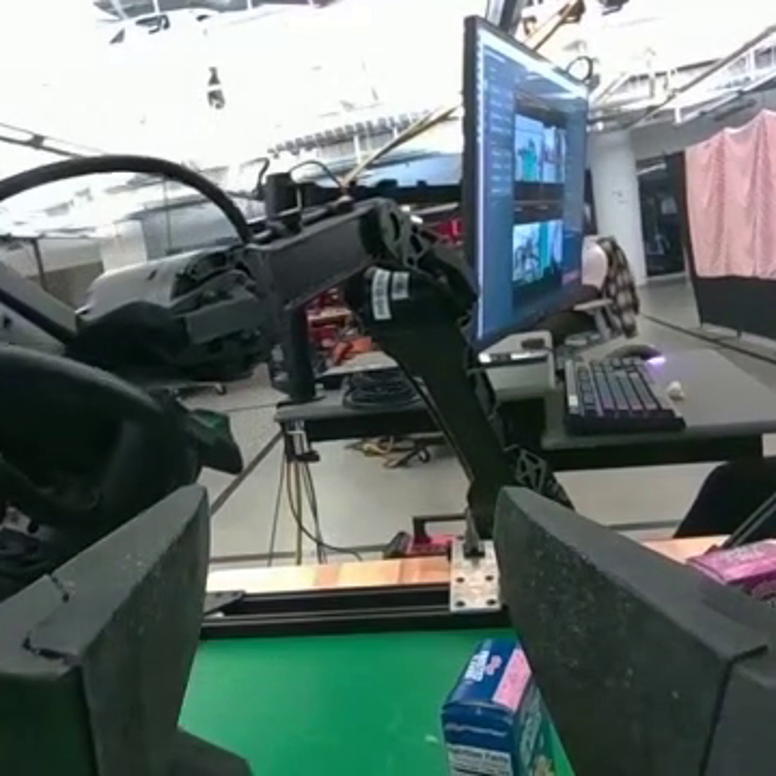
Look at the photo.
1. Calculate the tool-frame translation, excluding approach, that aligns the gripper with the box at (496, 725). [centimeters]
Right by 10.0 cm / down by 23.8 cm
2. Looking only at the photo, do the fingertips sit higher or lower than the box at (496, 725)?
Higher
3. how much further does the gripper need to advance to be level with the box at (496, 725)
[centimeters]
19.3 cm
